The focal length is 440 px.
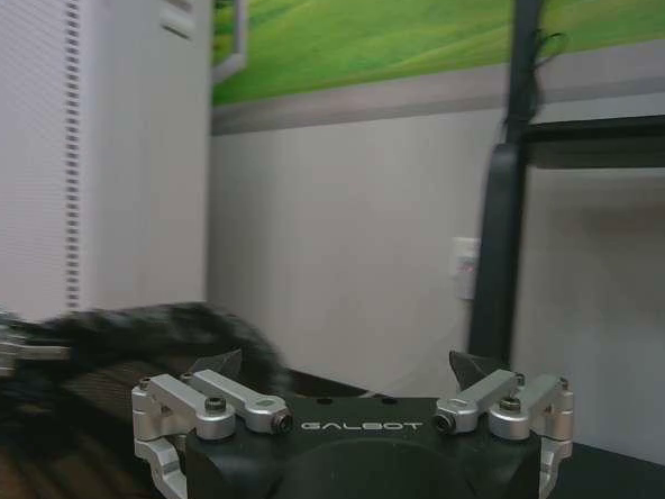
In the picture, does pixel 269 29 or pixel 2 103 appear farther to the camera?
pixel 269 29

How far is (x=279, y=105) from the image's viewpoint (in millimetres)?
1146

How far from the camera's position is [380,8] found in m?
0.986

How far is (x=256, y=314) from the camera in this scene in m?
1.219

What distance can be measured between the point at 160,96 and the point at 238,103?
1.376 ft

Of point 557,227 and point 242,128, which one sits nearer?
point 557,227

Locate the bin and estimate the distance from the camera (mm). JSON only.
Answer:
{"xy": [116, 339], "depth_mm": 317}

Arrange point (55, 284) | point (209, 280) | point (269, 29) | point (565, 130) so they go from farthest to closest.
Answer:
point (209, 280), point (269, 29), point (55, 284), point (565, 130)

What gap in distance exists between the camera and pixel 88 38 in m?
0.706

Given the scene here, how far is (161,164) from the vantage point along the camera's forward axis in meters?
0.837

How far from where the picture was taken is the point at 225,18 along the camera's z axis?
1.216 meters

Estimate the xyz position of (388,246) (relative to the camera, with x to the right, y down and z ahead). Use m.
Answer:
(0.124, -0.006, 0.996)

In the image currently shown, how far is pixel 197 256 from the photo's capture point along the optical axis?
0.936 metres

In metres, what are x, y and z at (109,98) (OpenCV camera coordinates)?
(-0.376, -0.255, 0.736)

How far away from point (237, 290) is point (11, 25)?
30.14 inches

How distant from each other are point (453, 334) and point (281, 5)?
915mm

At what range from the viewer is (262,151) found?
1.184 m

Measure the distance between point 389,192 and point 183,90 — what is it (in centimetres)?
47.7
